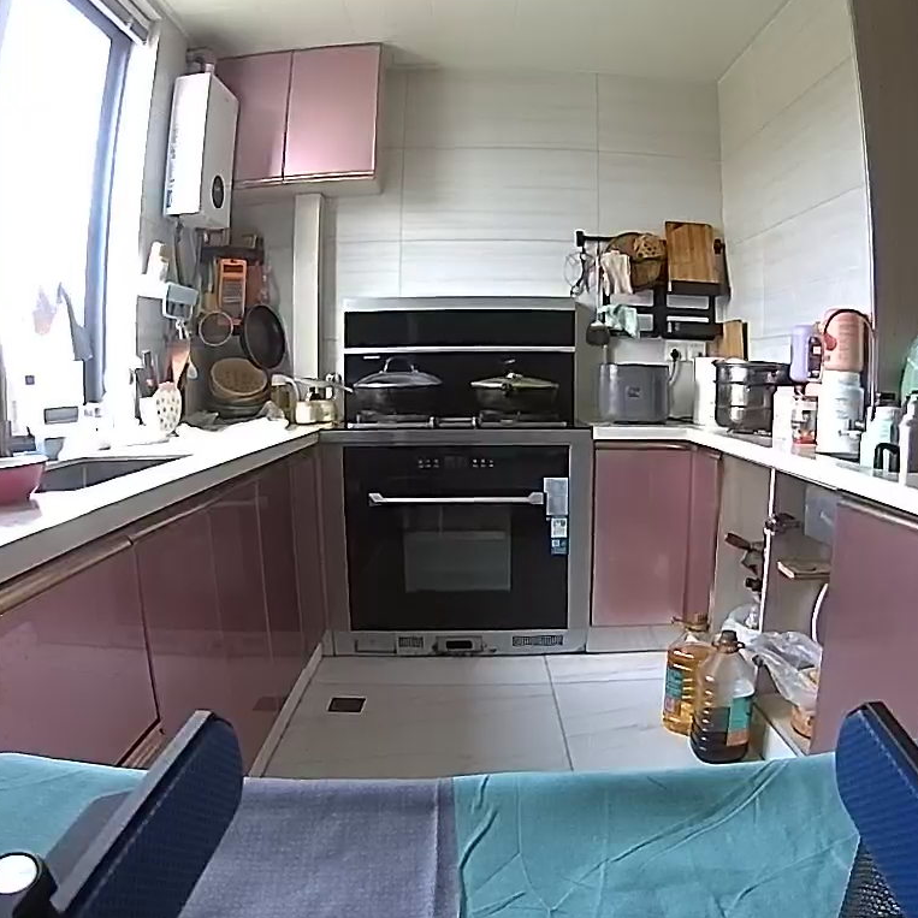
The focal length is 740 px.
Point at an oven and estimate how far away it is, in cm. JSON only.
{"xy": [468, 527], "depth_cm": 244.6}
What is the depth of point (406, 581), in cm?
246.7
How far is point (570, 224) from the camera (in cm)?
283.6
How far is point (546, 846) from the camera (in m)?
0.36
